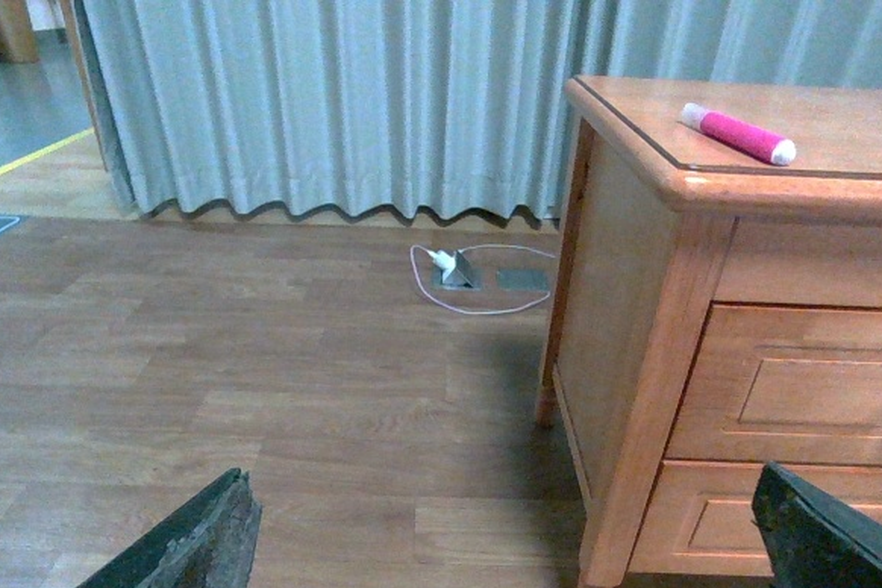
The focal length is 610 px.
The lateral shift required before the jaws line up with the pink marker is 20.1 cm to the right.
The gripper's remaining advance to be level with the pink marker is 32.9 cm.
